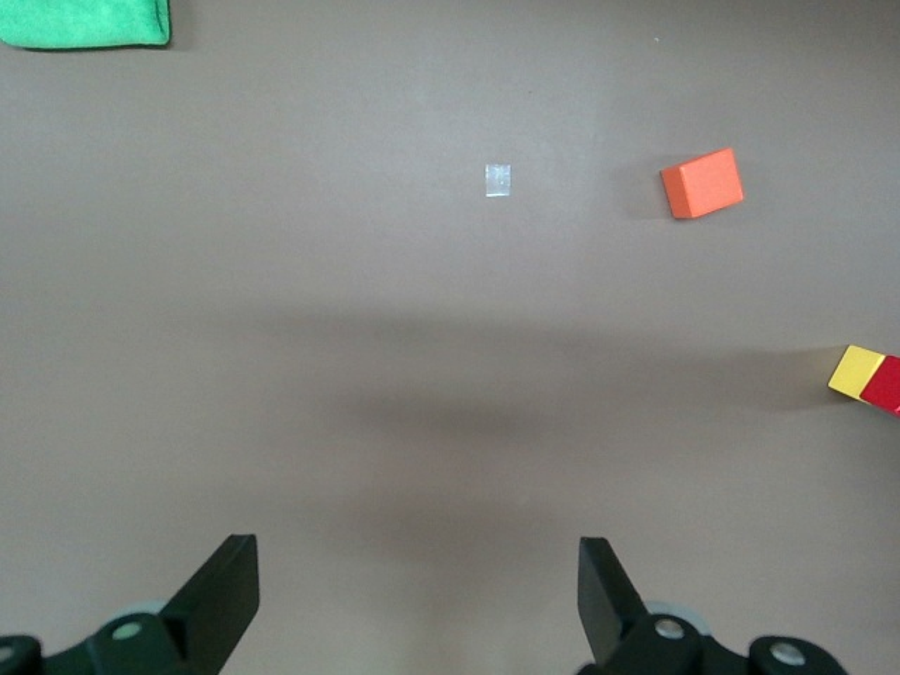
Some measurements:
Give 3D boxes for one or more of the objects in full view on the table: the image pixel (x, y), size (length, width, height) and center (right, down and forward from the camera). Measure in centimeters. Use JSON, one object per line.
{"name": "orange block", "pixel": [696, 187], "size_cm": [5.9, 5.0, 4.7], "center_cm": [23.5, -14.5, 51.6]}
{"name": "yellow block", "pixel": [857, 367], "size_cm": [4.9, 1.1, 4.3], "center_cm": [41.6, 3.4, 55.4]}

